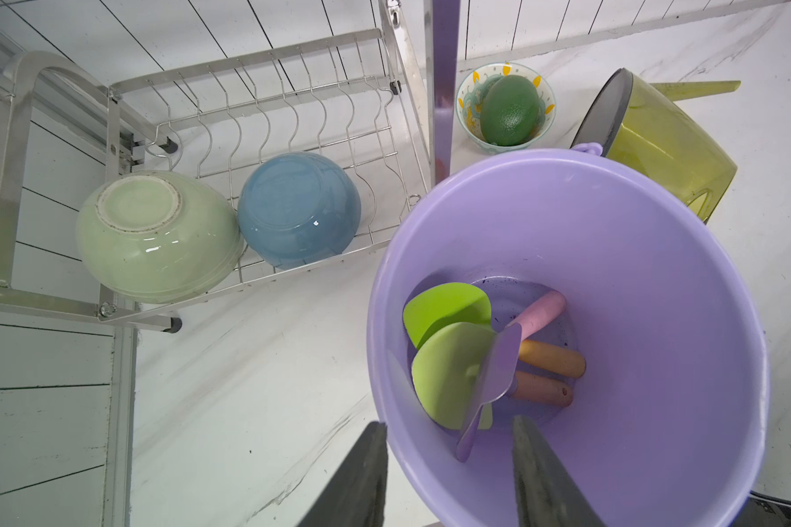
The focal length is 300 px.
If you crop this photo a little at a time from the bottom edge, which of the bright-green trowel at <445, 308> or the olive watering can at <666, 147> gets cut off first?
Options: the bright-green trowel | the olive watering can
the bright-green trowel
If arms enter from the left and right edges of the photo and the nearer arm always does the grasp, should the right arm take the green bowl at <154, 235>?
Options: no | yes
no
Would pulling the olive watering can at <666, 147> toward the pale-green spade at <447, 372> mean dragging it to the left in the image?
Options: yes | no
yes
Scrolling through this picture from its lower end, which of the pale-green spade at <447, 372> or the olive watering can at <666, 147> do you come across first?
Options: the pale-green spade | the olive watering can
the pale-green spade
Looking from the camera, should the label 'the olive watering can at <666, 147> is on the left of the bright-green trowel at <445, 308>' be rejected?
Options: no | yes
yes
